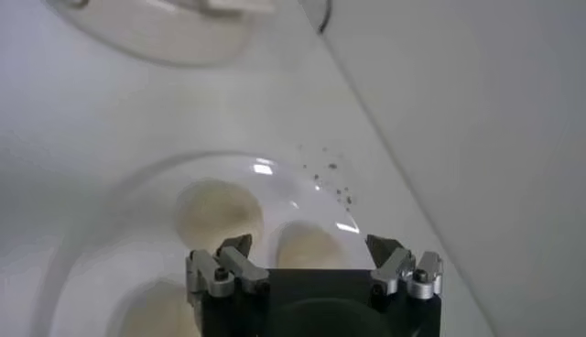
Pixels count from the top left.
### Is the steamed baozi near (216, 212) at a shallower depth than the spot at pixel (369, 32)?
Yes.

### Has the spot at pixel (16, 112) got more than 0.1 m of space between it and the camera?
Yes.

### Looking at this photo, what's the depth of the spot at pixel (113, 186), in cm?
The spot at pixel (113, 186) sits about 26.0 cm away.

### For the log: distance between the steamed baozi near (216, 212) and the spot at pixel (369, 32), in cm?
The distance is about 40.7 cm.

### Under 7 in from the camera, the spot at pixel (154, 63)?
No.

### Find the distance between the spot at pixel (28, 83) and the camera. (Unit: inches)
The depth is 10.4 in.

